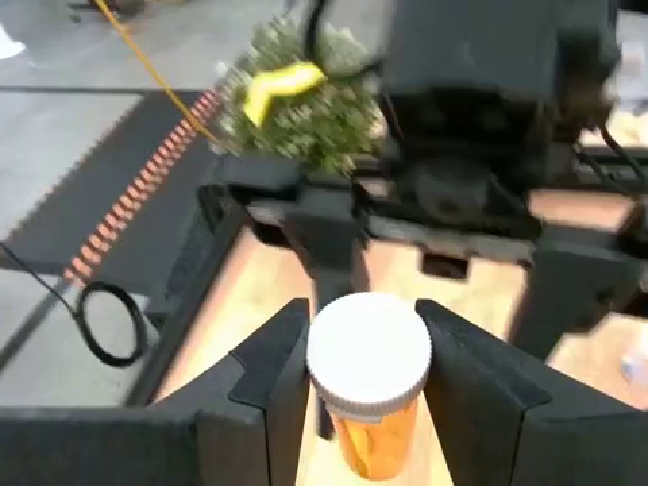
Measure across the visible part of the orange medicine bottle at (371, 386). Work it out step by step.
Real size ≈ 2.1 cm
Edge pixels: (313, 386), (424, 386)
Size in pixels = 424 - 313 = 111 px
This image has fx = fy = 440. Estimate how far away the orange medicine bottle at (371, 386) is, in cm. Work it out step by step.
Distance = focal length * real size / size in pixels = 440 * 2.1 / 111 = 8.3 cm
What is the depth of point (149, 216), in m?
1.850
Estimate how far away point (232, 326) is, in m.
0.455
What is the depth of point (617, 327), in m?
0.398
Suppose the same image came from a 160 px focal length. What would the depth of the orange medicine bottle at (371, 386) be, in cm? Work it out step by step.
Distance = focal length * real size / size in pixels = 160 * 2.1 / 111 = 3.0 cm
